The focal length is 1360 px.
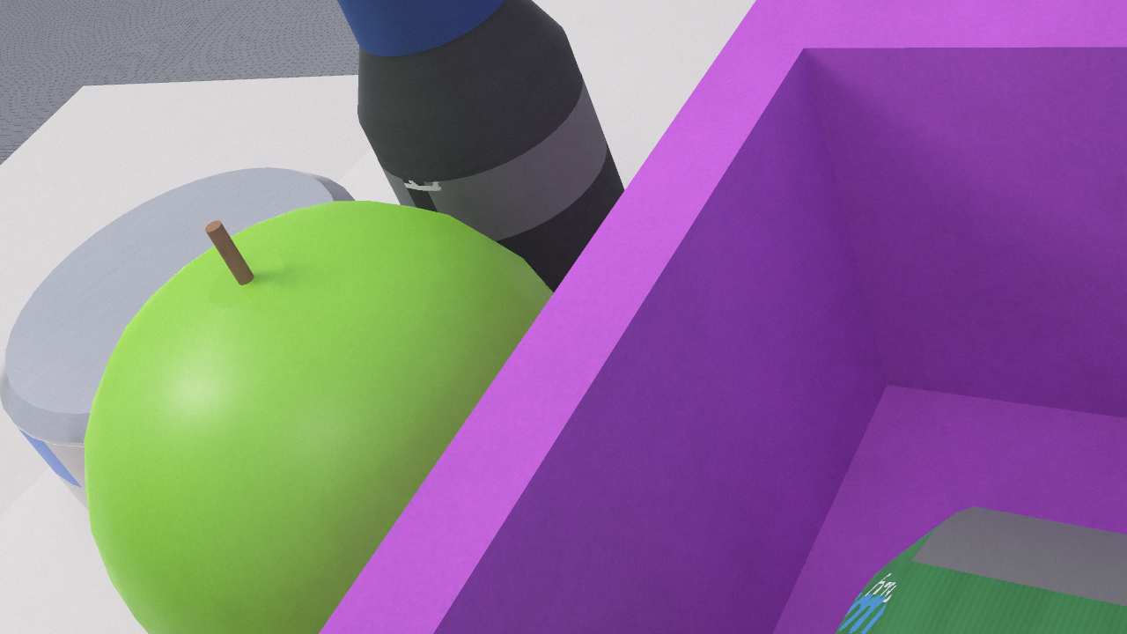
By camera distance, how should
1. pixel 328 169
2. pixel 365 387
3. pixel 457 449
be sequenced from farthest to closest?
pixel 328 169, pixel 365 387, pixel 457 449

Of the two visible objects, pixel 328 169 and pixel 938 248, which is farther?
pixel 328 169

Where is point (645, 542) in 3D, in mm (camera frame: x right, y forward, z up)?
(11, 177, -29)

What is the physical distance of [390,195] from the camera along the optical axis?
35.5cm

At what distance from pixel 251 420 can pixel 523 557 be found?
5.0cm

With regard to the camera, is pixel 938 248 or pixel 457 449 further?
pixel 938 248

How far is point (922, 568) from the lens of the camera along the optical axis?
0.422ft

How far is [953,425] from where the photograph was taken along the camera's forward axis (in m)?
0.234

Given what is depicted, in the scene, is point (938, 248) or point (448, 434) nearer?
point (448, 434)

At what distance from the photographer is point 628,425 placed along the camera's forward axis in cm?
17.0

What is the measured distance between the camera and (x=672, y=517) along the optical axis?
183mm

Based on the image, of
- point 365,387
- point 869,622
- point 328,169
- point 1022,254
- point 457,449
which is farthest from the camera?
point 328,169

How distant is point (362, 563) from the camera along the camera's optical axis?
183 millimetres

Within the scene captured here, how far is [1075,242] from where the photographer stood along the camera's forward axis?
0.665 ft

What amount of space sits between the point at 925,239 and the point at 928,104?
0.027 meters

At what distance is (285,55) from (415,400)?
73.96 inches

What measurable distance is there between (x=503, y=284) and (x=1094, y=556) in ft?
0.329

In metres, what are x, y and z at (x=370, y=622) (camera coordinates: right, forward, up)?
(-0.021, 0.146, -0.033)

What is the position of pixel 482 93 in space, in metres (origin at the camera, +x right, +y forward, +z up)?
(-0.014, 0.241, 0.039)

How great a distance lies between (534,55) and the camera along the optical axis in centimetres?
24.5

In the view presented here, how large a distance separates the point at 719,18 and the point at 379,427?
21.7cm

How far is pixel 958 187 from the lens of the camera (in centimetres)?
20.6
